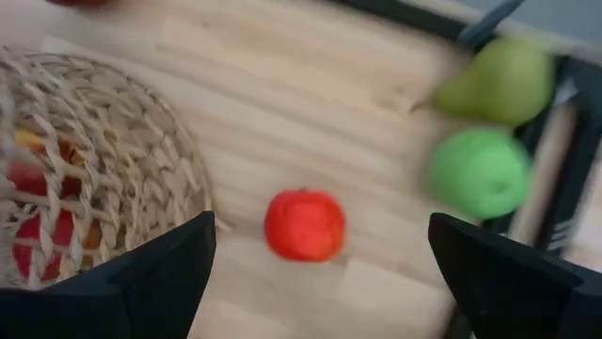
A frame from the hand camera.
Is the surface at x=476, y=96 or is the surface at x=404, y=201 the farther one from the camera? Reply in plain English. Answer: The surface at x=404, y=201 is further.
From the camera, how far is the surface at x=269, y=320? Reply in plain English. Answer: Roughly 0.318 metres.
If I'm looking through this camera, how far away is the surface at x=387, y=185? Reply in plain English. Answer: The surface at x=387, y=185 sits about 0.319 metres away.
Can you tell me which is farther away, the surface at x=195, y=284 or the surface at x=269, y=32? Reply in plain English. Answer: The surface at x=269, y=32 is further.
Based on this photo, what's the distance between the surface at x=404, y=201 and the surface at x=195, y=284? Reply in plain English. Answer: Somewhere around 0.269 metres.
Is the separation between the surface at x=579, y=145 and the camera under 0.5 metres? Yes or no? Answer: Yes.
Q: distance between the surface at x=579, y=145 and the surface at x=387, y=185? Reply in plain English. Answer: Roughly 0.194 metres.
